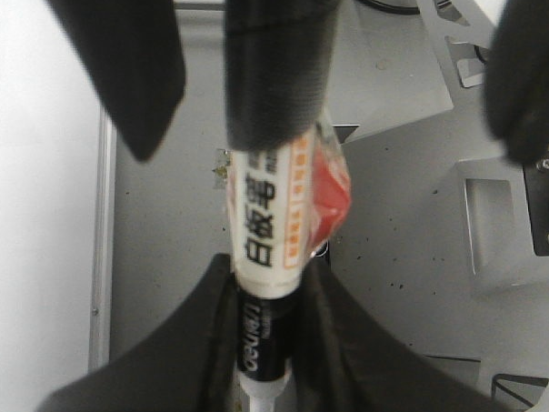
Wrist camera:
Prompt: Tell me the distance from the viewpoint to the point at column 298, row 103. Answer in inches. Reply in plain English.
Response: The range from the camera to the point at column 298, row 103 is 3.2 inches.

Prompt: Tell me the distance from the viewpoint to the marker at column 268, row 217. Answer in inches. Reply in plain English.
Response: The range from the camera to the marker at column 268, row 217 is 3.7 inches.

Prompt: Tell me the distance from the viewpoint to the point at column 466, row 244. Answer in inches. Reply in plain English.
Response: The range from the camera to the point at column 466, row 244 is 20.2 inches.

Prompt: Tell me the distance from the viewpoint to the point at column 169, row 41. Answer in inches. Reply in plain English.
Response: The range from the camera to the point at column 169, row 41 is 3.1 inches.

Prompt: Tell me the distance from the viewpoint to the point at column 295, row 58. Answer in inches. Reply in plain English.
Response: The range from the camera to the point at column 295, row 58 is 3.0 inches.

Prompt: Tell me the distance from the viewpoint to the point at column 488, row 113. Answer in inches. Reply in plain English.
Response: The range from the camera to the point at column 488, row 113 is 3.0 inches.

